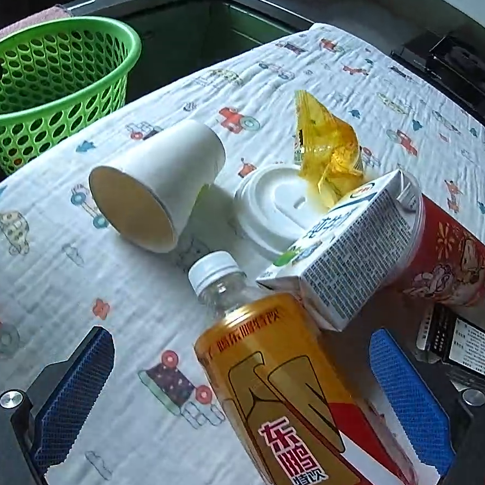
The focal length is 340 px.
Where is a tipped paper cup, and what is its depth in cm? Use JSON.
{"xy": [159, 183], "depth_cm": 19.2}
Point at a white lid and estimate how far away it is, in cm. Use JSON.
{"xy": [273, 205], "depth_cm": 25.6}
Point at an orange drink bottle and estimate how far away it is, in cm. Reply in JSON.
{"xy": [295, 406], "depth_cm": 13.5}
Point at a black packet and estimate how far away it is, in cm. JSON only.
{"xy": [480, 357], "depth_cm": 20.6}
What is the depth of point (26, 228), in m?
0.226
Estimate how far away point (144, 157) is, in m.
0.198
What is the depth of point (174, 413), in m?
0.181
